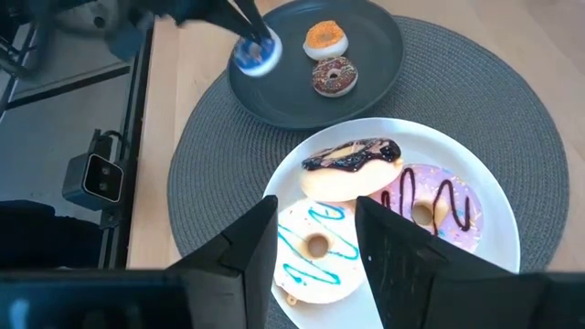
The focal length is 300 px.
In a re-render with exponential distance fog, which would show weaker contrast, the dark chocolate mini donut near column 334, row 71 or the white-iced donut near column 320, row 275? Return JSON. Answer: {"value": "the dark chocolate mini donut"}
Which border of the frame, right or left, lies nearest the white plate near column 430, row 147? Return JSON. Answer: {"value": "right"}
